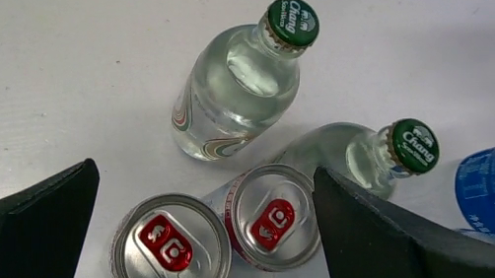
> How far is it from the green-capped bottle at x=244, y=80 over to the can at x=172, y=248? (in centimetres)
10
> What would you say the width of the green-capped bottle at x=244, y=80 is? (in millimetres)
58
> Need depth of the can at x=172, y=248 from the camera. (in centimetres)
16
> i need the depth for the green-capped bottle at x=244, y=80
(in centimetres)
21
